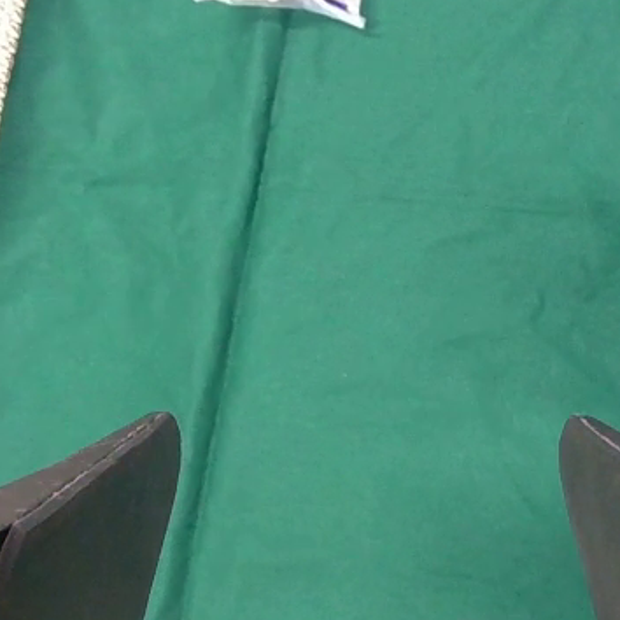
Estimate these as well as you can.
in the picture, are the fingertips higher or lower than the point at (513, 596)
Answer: higher
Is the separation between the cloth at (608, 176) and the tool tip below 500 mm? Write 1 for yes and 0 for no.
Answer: 1
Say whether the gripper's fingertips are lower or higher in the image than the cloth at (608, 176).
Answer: lower
